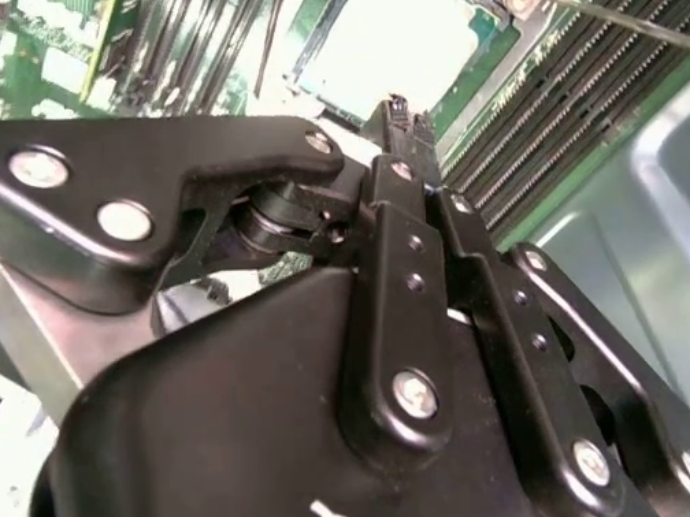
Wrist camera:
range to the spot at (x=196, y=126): 10.0 cm.
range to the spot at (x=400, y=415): 6.4 cm.
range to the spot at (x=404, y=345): 7.4 cm.
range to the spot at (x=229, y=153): 9.8 cm.
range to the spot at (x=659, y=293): 15.7 cm.
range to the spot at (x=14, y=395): 24.4 cm.
